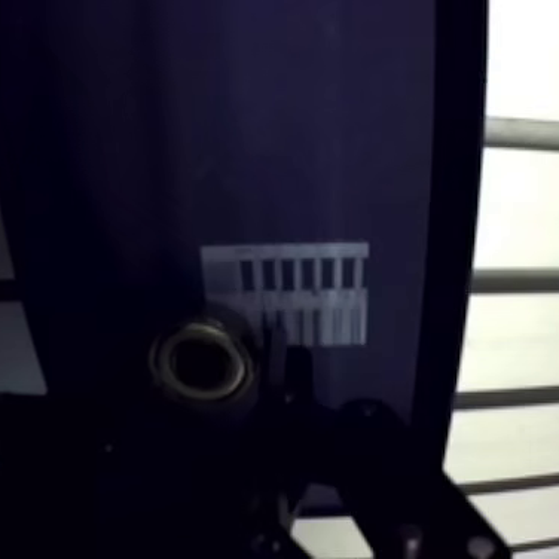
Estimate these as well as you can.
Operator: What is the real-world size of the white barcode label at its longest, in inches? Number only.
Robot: 1.9
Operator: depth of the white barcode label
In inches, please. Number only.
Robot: 6.9
